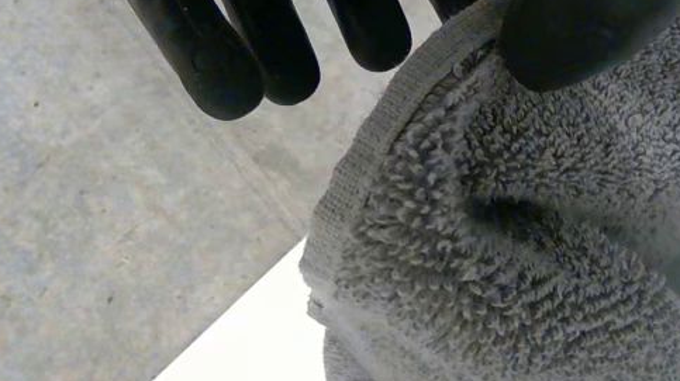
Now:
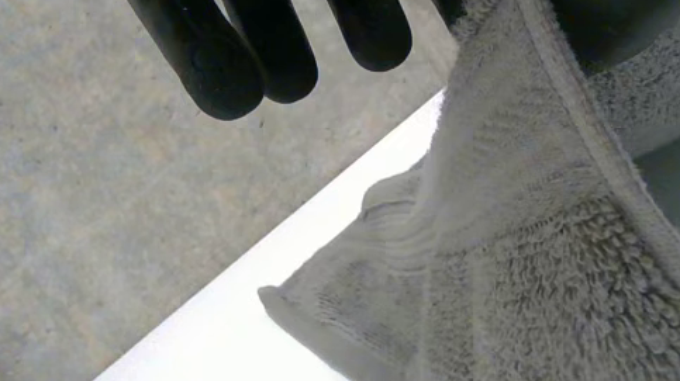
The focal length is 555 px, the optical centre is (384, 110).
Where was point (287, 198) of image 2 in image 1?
[137, 375]
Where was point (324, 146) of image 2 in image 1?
[176, 317]
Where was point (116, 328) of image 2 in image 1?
out of view
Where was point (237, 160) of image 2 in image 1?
[81, 342]
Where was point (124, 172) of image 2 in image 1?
out of view
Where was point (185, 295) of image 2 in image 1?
out of view
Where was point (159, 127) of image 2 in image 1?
out of view
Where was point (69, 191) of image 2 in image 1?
out of view
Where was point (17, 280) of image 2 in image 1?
out of view
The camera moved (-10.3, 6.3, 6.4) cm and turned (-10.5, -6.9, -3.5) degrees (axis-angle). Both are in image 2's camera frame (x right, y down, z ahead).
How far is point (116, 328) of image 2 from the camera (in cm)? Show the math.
Match in image 1: out of view, so can't triangulate
Depth: about 55.7 cm
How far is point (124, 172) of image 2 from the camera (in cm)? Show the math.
Match in image 1: out of view, so can't triangulate
Depth: about 55.4 cm
